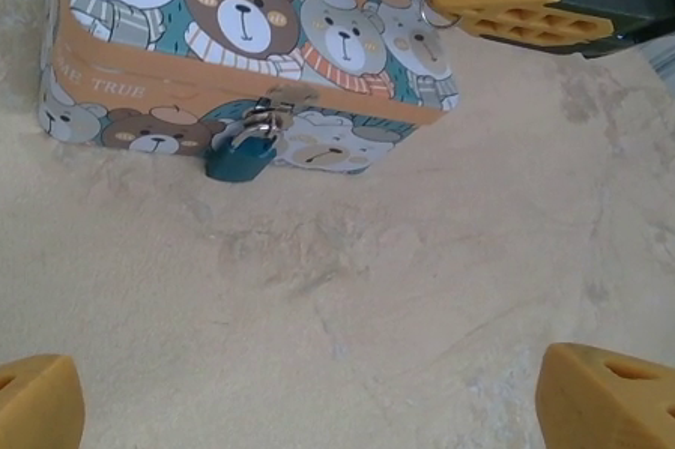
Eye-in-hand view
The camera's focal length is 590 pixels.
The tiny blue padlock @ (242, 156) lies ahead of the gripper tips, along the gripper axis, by 6.4 inches.
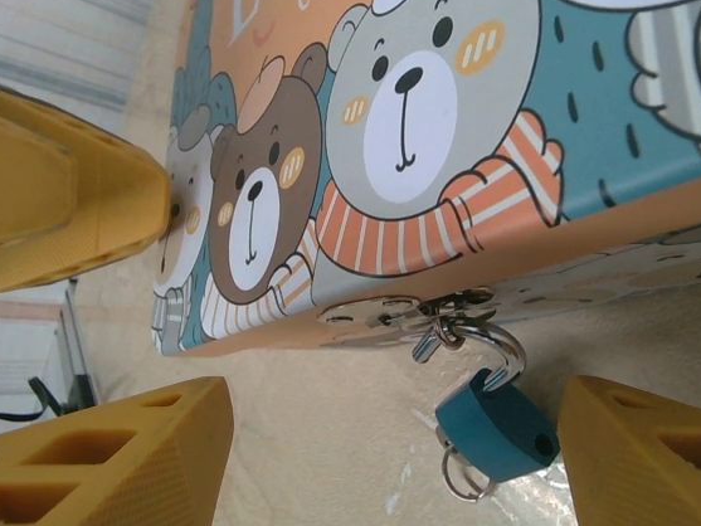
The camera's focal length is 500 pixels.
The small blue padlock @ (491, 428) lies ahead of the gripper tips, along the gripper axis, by 0.3 inches.
